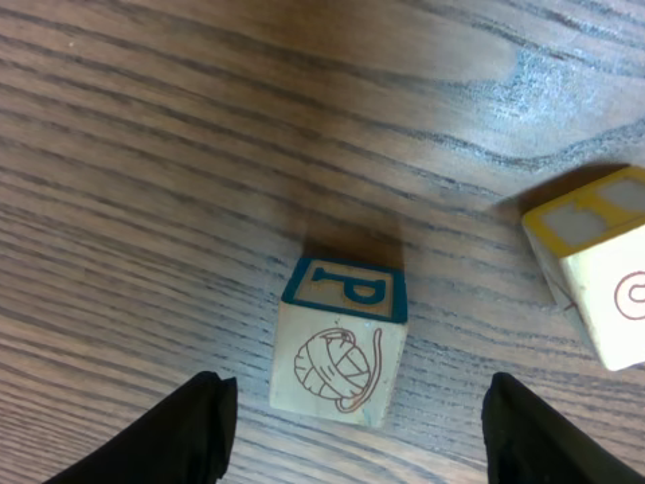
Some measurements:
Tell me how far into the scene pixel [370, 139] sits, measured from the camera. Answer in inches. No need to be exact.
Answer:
4 in
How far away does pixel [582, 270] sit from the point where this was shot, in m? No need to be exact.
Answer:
0.08 m
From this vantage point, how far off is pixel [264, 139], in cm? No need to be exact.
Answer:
11 cm
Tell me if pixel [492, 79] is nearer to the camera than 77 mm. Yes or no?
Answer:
no
